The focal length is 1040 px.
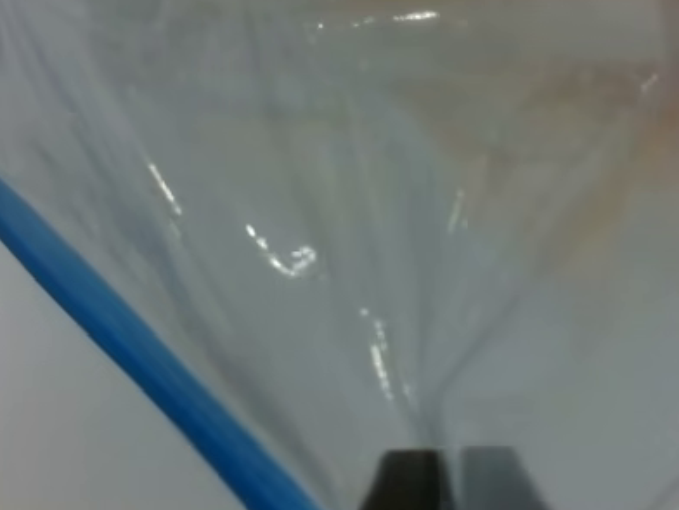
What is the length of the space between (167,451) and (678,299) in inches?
6.52

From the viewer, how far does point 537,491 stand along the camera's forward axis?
210 mm

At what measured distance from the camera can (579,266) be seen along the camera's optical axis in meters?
0.20

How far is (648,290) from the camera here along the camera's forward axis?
0.635ft

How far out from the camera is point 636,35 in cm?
19.4

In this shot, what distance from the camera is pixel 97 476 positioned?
1.070ft

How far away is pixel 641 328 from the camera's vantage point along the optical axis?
0.19 metres

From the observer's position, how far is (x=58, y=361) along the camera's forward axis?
34.2 centimetres

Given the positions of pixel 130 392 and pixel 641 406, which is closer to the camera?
pixel 641 406

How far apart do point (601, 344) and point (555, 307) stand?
1.2 cm

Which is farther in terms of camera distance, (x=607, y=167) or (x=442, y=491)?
(x=607, y=167)

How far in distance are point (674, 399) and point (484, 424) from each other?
0.141 ft

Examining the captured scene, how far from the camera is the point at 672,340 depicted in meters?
0.19

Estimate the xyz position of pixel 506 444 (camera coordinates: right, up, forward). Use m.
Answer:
(0.035, -0.039, 0.215)

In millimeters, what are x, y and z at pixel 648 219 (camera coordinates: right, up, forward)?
(58, 7, 193)

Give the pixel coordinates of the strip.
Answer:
(120, 339)

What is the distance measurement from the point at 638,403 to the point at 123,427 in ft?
0.57

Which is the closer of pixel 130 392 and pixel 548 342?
pixel 548 342
